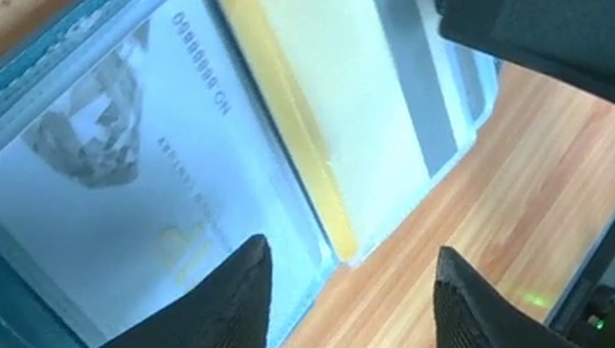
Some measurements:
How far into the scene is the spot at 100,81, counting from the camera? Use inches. 5.3 inches
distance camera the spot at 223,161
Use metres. 0.160 metres
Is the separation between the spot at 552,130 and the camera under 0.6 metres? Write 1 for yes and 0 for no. 1
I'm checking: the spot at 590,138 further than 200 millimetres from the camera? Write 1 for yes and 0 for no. 1
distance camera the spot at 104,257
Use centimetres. 14.3 centimetres
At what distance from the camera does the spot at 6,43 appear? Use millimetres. 128 millimetres
